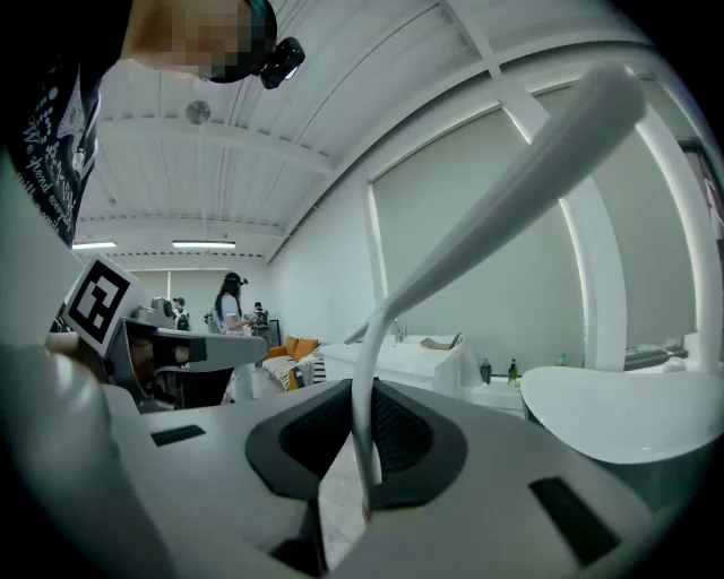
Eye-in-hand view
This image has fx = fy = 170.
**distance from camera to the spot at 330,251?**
The camera is 2.177 m from the spot at 330,251.

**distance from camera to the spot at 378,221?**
The camera is 1.806 m from the spot at 378,221.

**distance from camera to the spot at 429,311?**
The camera is 1.402 m from the spot at 429,311.

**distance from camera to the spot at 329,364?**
The camera is 1.338 m from the spot at 329,364.

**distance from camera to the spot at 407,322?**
The camera is 1.563 m from the spot at 407,322.

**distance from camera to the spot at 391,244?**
The camera is 1.681 m from the spot at 391,244.

